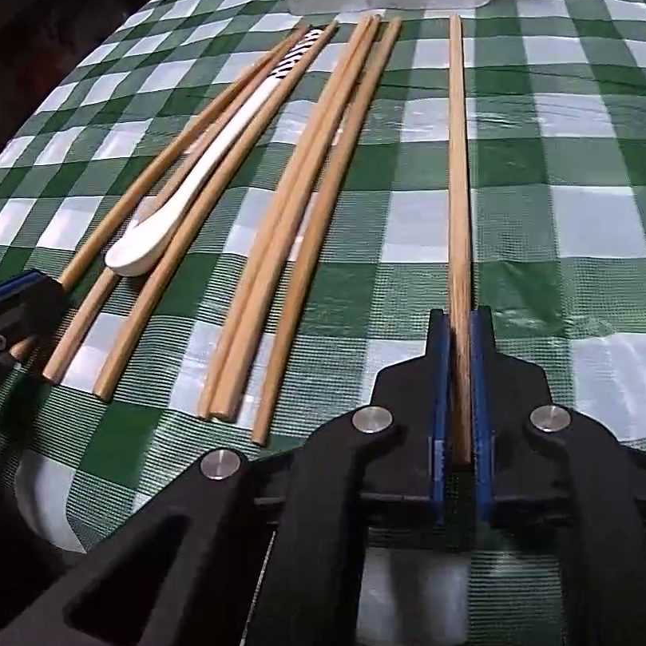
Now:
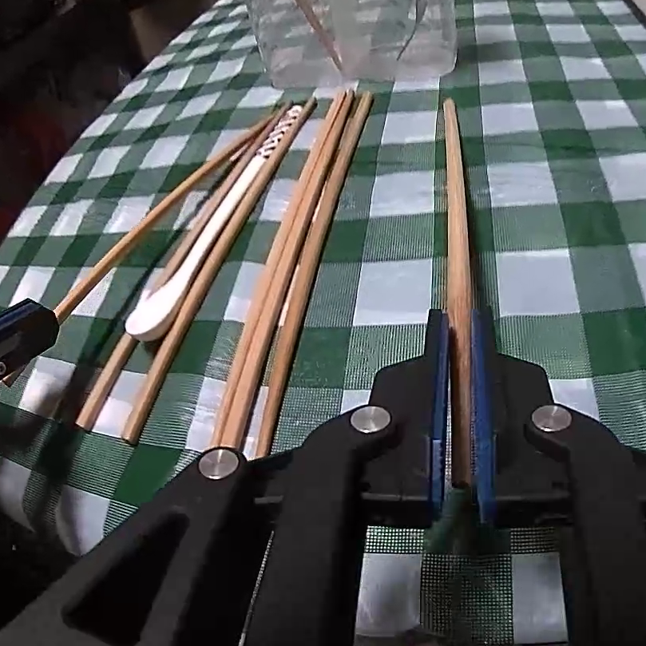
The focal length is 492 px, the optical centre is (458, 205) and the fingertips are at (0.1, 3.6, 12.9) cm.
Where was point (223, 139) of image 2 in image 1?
[233, 62]
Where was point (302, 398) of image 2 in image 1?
[316, 348]
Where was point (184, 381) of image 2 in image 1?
[172, 325]
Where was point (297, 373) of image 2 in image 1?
[310, 318]
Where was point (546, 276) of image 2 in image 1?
[608, 215]
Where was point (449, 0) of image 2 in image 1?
out of view
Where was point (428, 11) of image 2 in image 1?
out of view
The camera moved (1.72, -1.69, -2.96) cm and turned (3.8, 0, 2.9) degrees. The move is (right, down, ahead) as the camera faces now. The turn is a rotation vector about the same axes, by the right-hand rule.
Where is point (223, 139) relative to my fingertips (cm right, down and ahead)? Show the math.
Same point in image 1: (233, 62)
Lens distortion: too large to triangulate
Depth ~ 29.2 cm
Right of the camera ~ -15.3 cm
Down from the camera ~ -4.3 cm
Offset = (right, down, depth) - fingertips = (-15.3, -4.3, 29.2) - (0.1, 3.6, 12.9) = (-15.4, -7.9, 16.3) cm
Would the fingertips close on that exact spot? no
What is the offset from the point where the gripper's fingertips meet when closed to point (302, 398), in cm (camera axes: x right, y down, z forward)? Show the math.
Same point in image 1: (316, 348)
Lens distortion: too large to triangulate
Depth ~ 16.1 cm
Right of the camera ~ -5.6 cm
Down from the camera ~ 6.9 cm
Offset = (right, down, depth) - fingertips = (-5.6, 6.9, 16.1) - (0.1, 3.6, 12.9) = (-5.7, 3.3, 3.2) cm
Would the fingertips close on that exact spot? no
